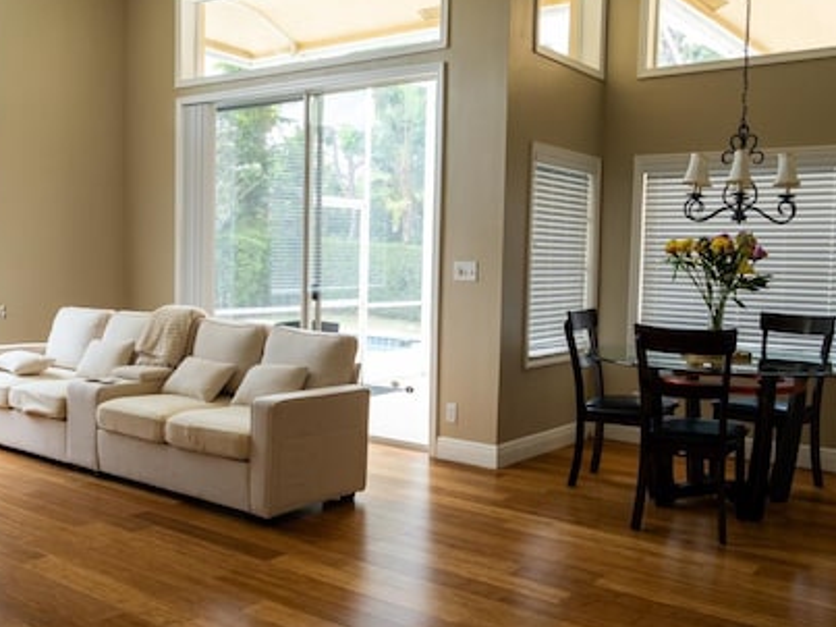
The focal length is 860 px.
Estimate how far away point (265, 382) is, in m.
4.45
